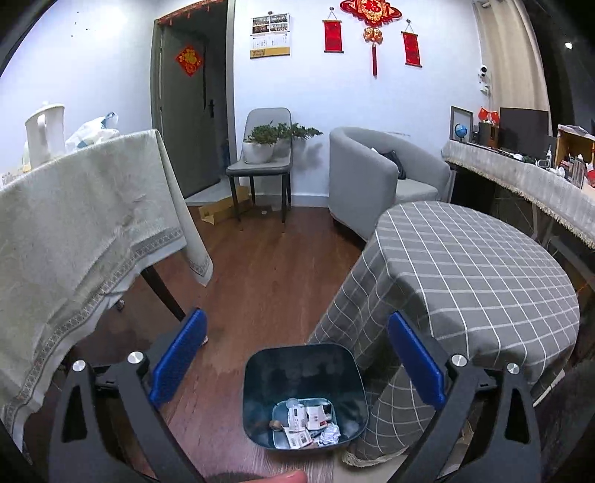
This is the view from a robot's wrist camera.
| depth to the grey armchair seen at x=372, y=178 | 102 cm |
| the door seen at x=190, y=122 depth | 205 cm |
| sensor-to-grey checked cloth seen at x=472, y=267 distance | 27 cm |
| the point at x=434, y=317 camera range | 21 cm |
